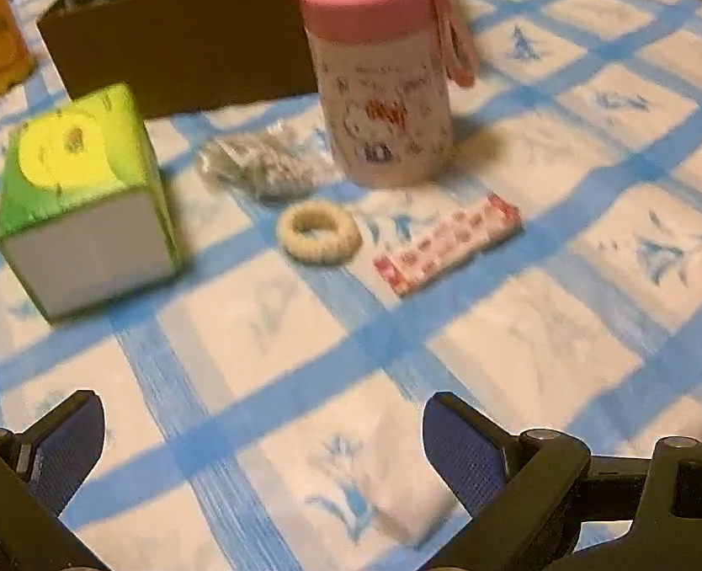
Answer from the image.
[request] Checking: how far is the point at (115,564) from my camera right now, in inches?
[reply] 10.3 in
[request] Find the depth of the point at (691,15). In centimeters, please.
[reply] 51.1 cm
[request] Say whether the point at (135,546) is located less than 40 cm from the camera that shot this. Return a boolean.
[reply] true
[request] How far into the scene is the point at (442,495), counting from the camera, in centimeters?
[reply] 26.8 cm
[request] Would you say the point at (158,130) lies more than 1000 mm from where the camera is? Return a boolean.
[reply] false
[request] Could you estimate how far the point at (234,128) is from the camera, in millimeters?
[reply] 491 mm
